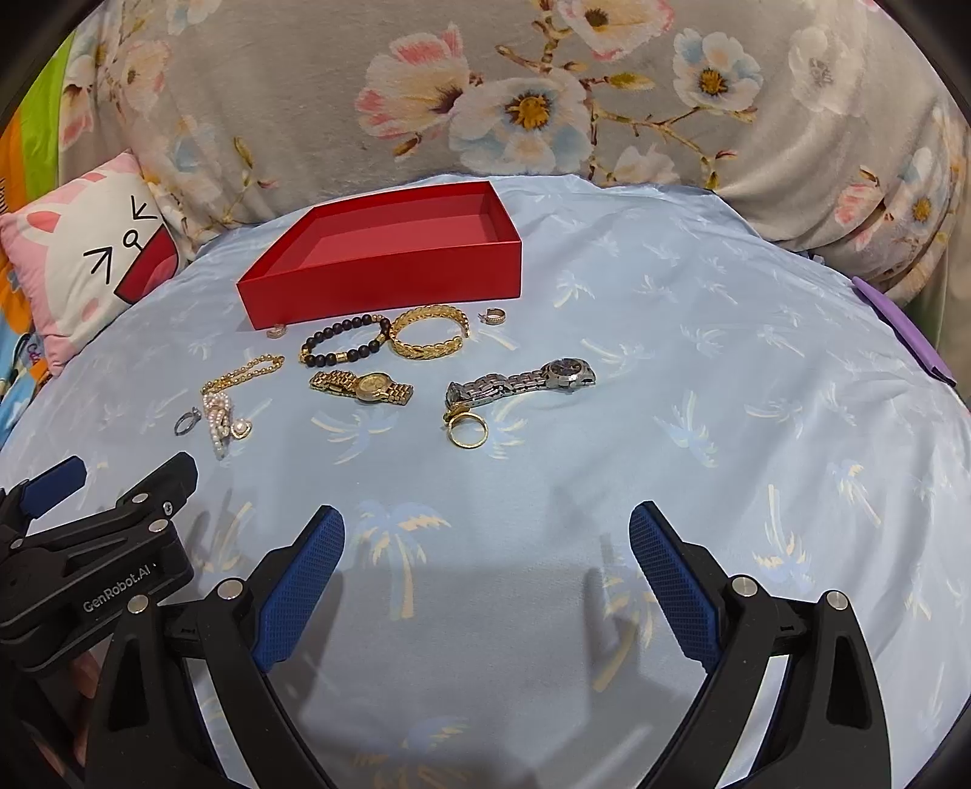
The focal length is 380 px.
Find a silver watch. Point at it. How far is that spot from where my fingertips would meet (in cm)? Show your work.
Where the fingertips would meet: at (491, 511), depth ≈ 12.9 cm
Silver watch: at (564, 374), depth ≈ 21.2 cm
Forward = object depth − fingertip depth = 21.2 − 12.9 = 8.3 cm
Right of the fingertips ≈ 4.3 cm
Down from the fingertips ≈ -5.6 cm
Total distance = √(forward² + right² + down²) = √(8.3² + 4.3² + (-5.6)²) = 10.9 cm
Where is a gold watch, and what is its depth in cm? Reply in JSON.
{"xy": [375, 387], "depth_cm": 21.0}
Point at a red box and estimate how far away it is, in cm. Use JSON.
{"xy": [402, 228], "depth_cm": 43.4}
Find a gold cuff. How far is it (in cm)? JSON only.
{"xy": [436, 311], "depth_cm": 27.5}
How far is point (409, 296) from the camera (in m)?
0.281
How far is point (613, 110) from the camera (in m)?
0.417
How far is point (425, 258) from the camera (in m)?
0.259
